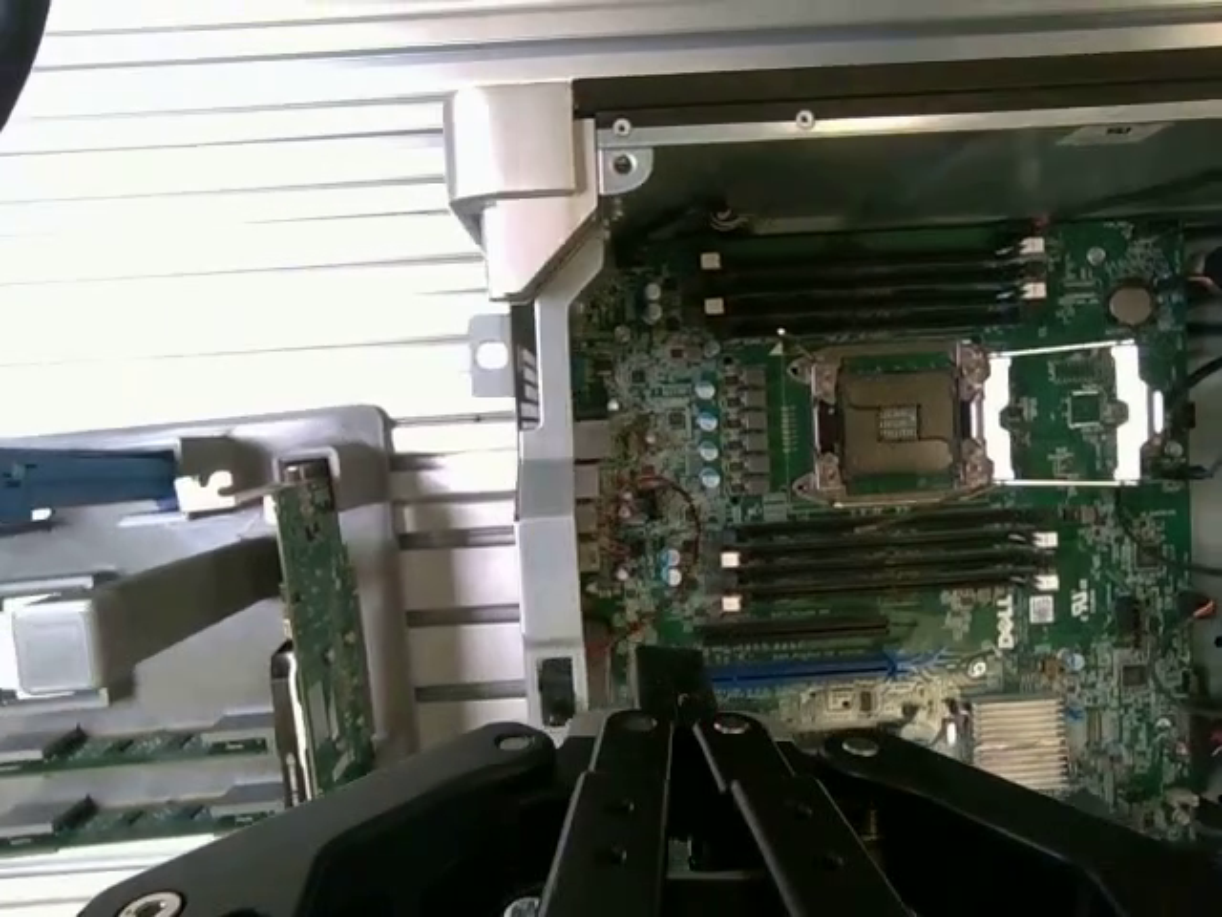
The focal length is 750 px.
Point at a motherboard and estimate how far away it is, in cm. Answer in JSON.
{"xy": [881, 459], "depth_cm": 35.4}
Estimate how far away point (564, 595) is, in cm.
20.8
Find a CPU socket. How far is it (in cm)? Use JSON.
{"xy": [898, 405], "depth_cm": 35.4}
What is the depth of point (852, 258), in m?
0.35
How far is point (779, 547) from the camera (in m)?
0.35
